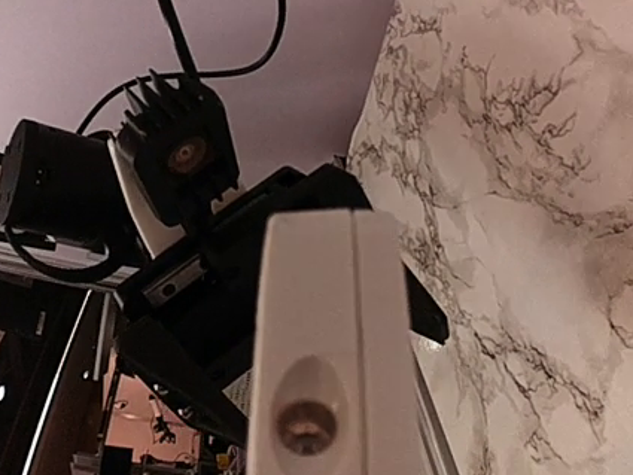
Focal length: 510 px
**Question:** Range to the spot at 460,6, in meters? No need to be exact. Number only.
**Answer:** 0.40

**Question:** Is it more than 0.44 m from the camera to the spot at 157,332?
**Answer:** no

**Question:** Tell me the distance from the viewpoint to the spot at 529,431. In meters, please. No need to be exact. Number only.
**Answer:** 0.25

**Question:** Need to know the nearer one: the spot at 380,177 or the spot at 239,27.
**Answer:** spot at 380,177

**Question:** Which object lies further away from the lens, the spot at 303,8 or the spot at 449,42?
**Answer:** spot at 303,8

**Question:** Roughly how far is the spot at 239,27 from the spot at 157,332 in the actual scene, in meters? No need to be exact. Number only.
**Answer:** 0.55

